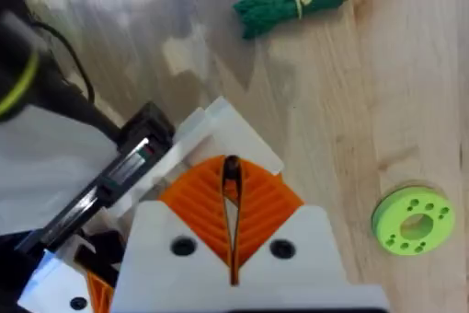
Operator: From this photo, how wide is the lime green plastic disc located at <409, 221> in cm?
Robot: 8.7 cm
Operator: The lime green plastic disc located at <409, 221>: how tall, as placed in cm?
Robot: 2.0 cm
